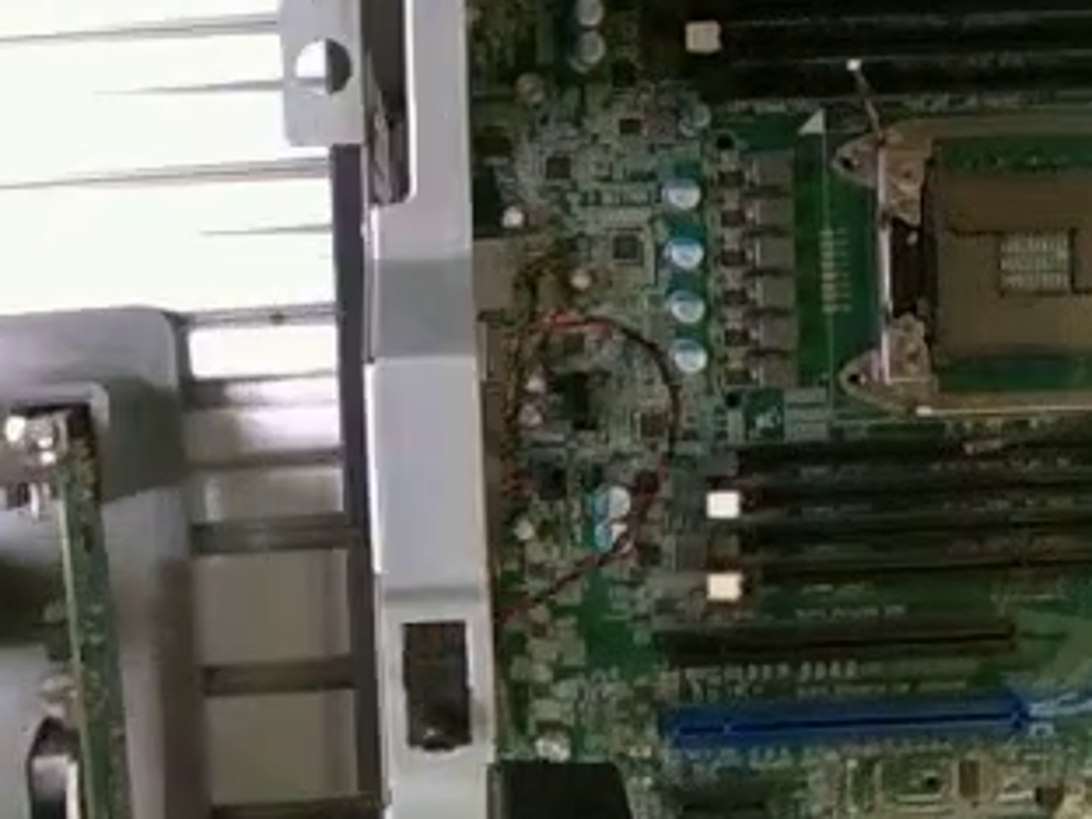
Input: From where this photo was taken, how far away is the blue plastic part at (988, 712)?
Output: Somewhere near 35.8 cm.
